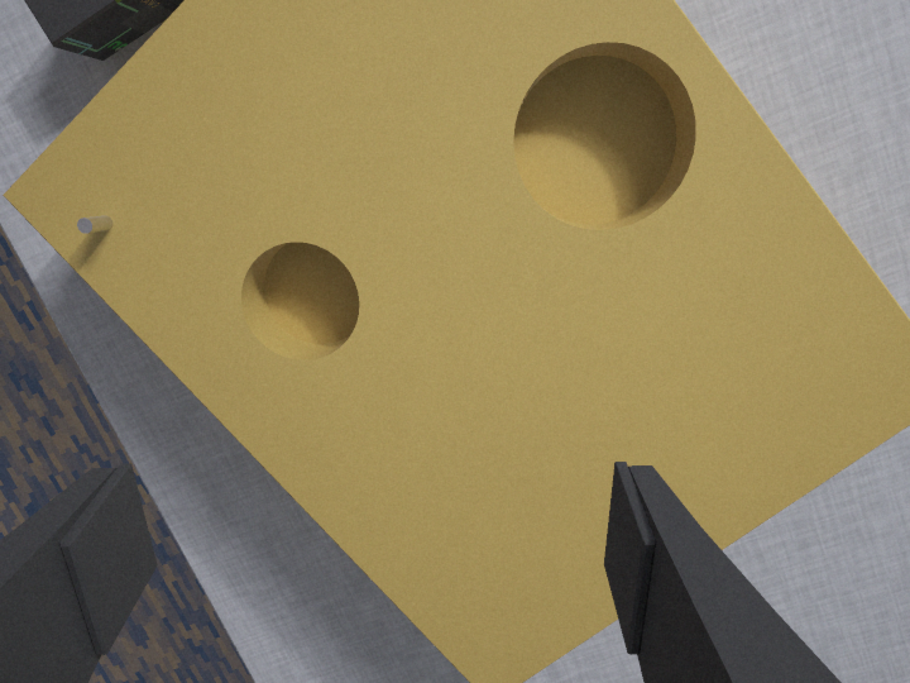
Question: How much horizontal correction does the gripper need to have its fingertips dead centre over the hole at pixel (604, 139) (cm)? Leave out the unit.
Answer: 7

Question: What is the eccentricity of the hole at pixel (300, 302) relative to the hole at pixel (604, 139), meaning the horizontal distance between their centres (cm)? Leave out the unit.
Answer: 9

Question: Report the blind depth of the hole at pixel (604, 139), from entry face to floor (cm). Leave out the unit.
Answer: 2

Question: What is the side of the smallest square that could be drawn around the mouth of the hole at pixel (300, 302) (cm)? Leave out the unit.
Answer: 3

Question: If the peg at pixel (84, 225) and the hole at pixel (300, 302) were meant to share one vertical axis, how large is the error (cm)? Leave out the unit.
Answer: 6

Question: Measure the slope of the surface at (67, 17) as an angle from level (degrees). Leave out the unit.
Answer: 0

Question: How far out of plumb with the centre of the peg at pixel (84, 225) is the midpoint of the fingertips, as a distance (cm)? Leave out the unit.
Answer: 10

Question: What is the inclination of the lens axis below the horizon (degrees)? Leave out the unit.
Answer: 76

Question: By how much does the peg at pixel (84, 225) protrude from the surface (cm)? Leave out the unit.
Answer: 1

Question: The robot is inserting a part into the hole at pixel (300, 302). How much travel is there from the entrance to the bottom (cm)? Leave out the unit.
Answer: 2

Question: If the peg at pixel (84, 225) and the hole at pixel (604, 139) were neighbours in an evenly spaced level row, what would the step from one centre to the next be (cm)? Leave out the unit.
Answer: 14

